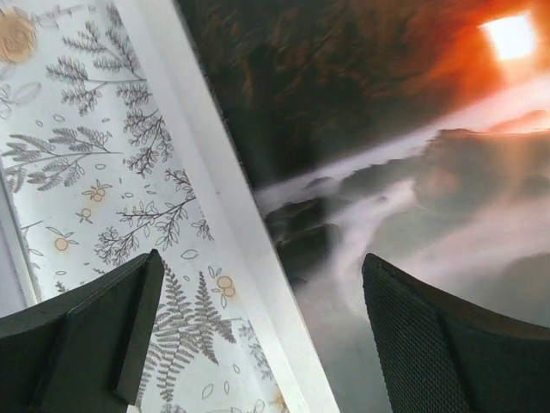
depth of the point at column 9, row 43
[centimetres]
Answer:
I'd estimate 20.8 centimetres.
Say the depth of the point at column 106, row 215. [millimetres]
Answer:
About 221 millimetres from the camera.
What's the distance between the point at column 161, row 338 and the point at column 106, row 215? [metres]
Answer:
roughly 0.085 metres
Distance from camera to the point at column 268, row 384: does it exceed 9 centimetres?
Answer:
Yes
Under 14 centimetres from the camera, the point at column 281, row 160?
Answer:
No
